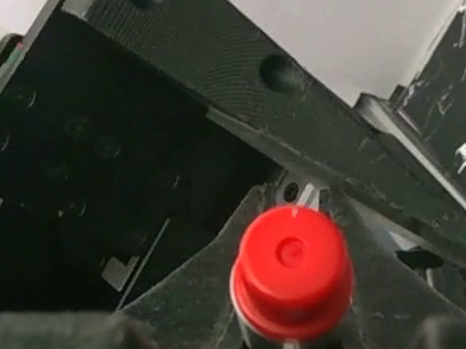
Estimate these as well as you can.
I need the width of the small red cap at (x=292, y=276). Use centimeters.
1.4 centimetres.
Find the distance between the small red cap at (x=292, y=276) and the camera.
A. 3.7 centimetres B. 7.6 centimetres
B
